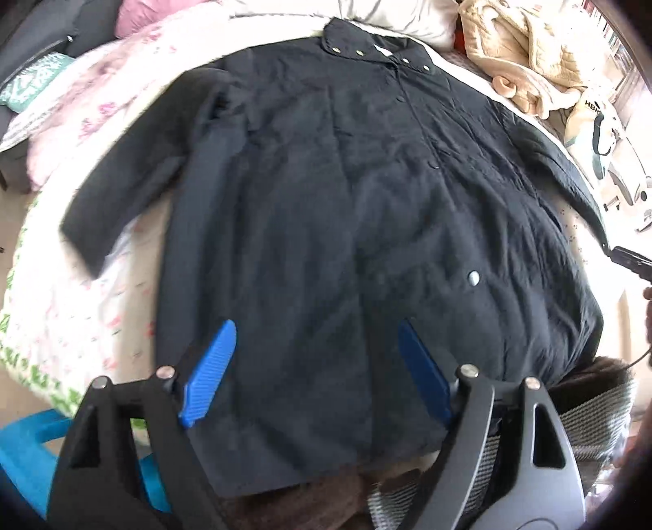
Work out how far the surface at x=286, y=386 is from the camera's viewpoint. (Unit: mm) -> 176 mm
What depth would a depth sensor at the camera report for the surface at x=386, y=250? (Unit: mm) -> 239 mm
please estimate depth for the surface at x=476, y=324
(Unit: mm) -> 209 mm
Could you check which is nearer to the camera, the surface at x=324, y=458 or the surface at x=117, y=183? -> the surface at x=324, y=458
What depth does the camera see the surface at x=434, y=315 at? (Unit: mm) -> 212 mm
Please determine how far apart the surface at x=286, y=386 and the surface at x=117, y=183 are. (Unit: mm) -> 315 mm
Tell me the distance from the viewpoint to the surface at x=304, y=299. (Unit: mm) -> 208 mm
